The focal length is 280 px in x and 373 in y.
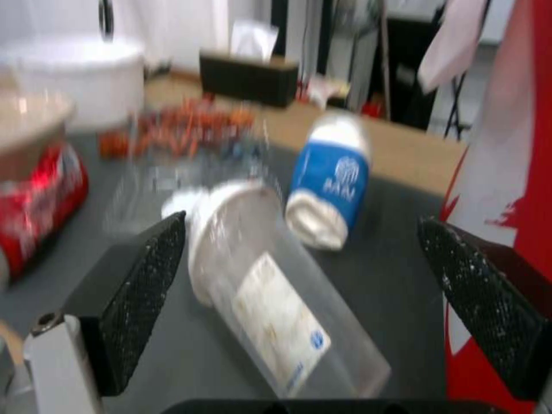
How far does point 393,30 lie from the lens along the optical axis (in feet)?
7.800

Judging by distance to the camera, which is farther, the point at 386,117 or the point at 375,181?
the point at 386,117

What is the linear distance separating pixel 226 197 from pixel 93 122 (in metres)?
0.428

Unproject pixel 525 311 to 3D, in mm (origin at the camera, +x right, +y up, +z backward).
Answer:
(64, -21, -71)

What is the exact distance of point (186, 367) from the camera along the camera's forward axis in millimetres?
219

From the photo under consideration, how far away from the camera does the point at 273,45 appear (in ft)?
2.191

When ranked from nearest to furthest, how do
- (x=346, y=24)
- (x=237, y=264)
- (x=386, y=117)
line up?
(x=237, y=264) → (x=346, y=24) → (x=386, y=117)

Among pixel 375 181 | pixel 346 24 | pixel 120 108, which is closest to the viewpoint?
pixel 375 181

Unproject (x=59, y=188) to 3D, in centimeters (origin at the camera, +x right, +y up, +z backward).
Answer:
(-24.7, 1.4, -31.2)

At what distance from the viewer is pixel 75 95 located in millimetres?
470

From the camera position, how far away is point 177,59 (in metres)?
0.825

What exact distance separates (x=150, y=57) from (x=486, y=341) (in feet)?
3.330

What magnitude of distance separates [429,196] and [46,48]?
74.7 centimetres

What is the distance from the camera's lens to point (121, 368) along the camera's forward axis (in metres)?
0.079

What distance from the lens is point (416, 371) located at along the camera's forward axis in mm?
217

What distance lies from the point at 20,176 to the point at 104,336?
14.52 inches

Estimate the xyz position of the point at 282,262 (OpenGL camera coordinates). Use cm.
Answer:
(0.3, -2.9, -18.7)

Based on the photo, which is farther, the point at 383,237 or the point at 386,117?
the point at 386,117

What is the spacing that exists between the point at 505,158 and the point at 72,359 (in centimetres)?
20.6

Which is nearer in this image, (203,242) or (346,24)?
(203,242)

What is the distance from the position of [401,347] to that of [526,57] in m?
0.173

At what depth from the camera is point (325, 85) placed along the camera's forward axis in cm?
124.3

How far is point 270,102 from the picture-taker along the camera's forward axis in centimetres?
66.0
